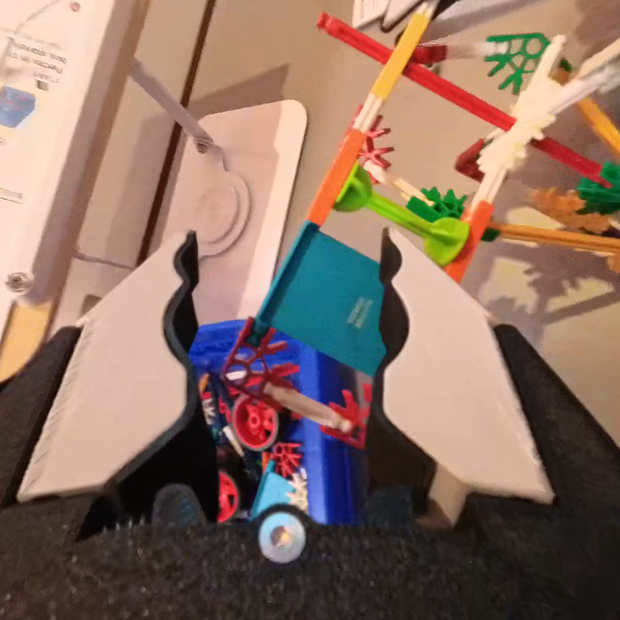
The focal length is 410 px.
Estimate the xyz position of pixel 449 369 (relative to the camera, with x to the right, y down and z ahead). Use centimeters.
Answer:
(2.7, 1.1, 8.2)

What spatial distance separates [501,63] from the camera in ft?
0.56

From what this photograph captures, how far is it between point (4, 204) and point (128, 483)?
0.836ft

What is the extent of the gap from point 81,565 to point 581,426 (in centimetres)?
7.7

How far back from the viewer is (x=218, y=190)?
1.298 ft

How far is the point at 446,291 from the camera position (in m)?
0.10

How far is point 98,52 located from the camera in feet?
0.73

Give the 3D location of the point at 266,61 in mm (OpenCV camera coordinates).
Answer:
(-45, -255, 396)

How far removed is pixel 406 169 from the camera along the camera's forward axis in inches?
11.70

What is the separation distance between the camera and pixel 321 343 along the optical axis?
0.14m

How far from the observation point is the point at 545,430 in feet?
0.24

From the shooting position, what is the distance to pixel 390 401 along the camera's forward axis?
0.08m

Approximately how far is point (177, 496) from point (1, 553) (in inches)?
0.89

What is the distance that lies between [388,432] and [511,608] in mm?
28

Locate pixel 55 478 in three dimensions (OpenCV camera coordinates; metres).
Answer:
(-0.038, 0.025, 0.062)

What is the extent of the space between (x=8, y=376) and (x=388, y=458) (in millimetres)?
264

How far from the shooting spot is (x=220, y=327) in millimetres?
240

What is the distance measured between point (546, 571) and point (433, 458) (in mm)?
18
